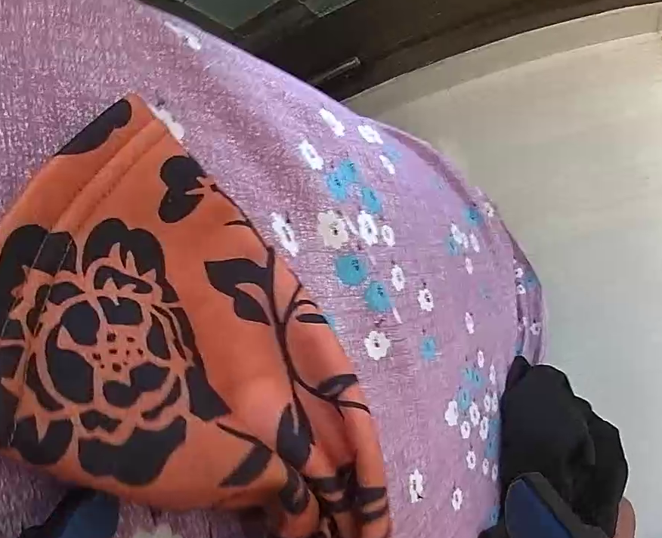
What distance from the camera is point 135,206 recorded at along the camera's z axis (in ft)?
0.379

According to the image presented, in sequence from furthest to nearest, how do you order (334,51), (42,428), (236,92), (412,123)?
(412,123)
(334,51)
(236,92)
(42,428)

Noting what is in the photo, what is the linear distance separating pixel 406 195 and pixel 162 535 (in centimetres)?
32.2

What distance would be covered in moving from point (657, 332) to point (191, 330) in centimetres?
83.4

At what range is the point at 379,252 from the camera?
29.8 cm

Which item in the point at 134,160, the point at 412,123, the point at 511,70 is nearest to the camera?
the point at 134,160

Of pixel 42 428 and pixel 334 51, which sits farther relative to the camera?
pixel 334 51

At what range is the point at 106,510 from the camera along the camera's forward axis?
88mm

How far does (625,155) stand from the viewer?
0.718m

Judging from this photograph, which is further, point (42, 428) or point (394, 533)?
point (394, 533)

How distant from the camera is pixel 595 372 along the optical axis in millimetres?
725

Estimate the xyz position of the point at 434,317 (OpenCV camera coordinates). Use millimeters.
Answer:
(82, 37, 362)

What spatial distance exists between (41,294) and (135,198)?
0.039 m

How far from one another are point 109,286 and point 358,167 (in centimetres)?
23.2

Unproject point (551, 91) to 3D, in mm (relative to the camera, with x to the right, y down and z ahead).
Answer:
(428, -363, 793)

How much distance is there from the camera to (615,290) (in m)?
0.718

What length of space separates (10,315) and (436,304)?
0.330m

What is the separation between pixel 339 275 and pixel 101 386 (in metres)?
0.163

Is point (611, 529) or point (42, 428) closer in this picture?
point (42, 428)

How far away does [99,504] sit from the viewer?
8.5cm

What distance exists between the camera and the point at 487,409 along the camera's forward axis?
429 mm

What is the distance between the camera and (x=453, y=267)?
427mm

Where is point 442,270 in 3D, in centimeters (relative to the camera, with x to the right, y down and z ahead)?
(9.8, -0.1, 40.3)
